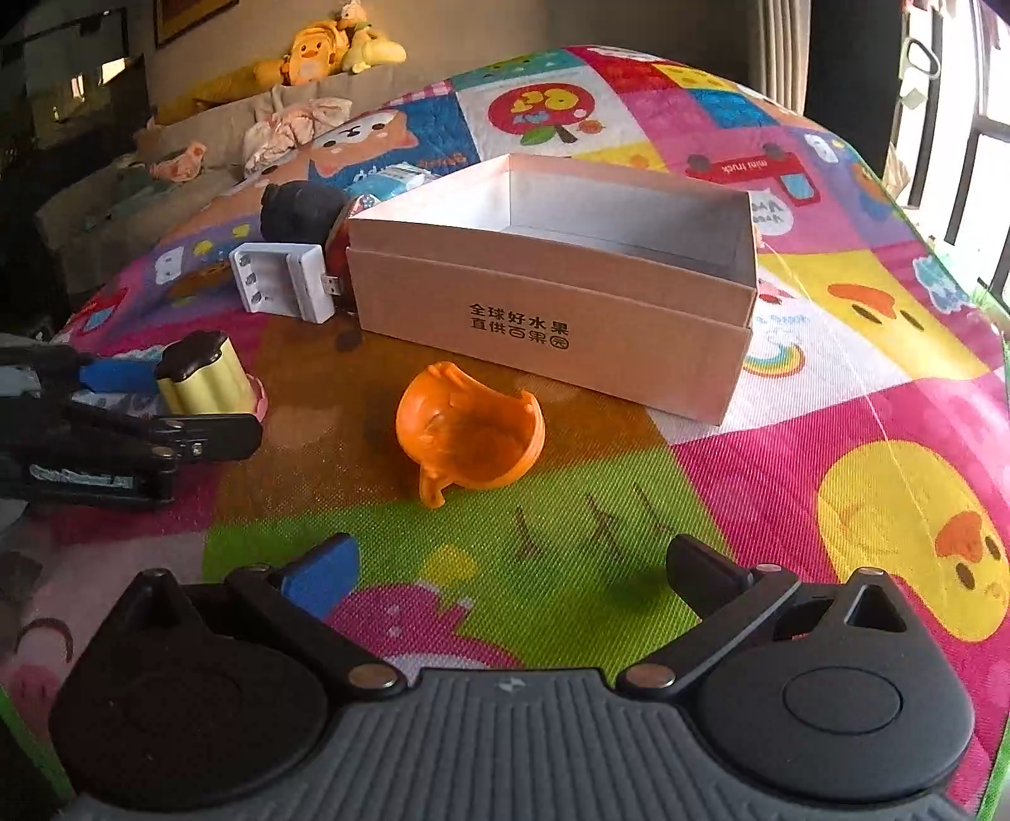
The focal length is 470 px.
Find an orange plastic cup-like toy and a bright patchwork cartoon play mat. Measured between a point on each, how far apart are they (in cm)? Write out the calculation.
Orange plastic cup-like toy: pixel (471, 437), depth ≈ 17.6 cm
Bright patchwork cartoon play mat: pixel (820, 392), depth ≈ 21.2 cm
Gap across the image ≈ 18.1 cm
Depth gap = 21.2 − 17.6 = 3.6 cm
Total distance = √(gap across the image² + depth gap²) = √(18.1² + 3.6²) = 18.5 cm
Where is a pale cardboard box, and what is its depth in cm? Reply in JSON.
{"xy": [569, 327], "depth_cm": 19.9}
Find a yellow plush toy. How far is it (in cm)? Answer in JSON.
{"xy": [316, 54], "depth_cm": 112.9}
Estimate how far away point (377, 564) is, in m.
0.150
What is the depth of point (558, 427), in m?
0.198
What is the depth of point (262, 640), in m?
0.070
